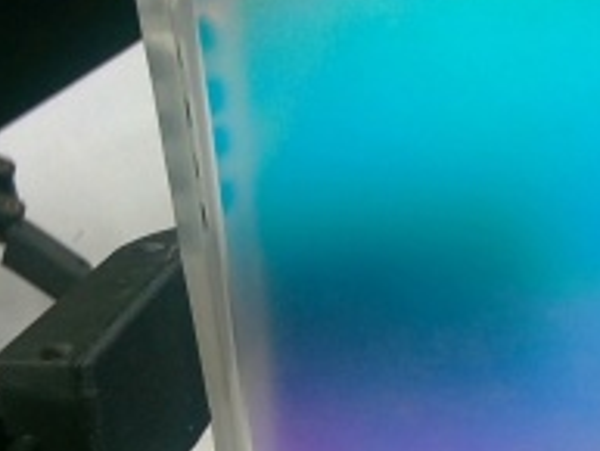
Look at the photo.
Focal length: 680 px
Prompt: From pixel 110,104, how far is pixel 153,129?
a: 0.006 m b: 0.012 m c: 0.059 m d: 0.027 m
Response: c: 0.059 m

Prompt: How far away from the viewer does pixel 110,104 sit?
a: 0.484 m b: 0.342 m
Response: a: 0.484 m

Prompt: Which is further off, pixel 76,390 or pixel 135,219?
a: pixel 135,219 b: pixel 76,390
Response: a: pixel 135,219

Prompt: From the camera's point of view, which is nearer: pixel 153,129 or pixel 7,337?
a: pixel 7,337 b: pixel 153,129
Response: a: pixel 7,337

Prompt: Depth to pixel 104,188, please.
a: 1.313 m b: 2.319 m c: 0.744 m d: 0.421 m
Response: d: 0.421 m

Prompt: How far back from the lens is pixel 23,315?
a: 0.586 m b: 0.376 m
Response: b: 0.376 m

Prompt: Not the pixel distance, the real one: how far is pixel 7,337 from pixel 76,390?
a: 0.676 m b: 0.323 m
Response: b: 0.323 m

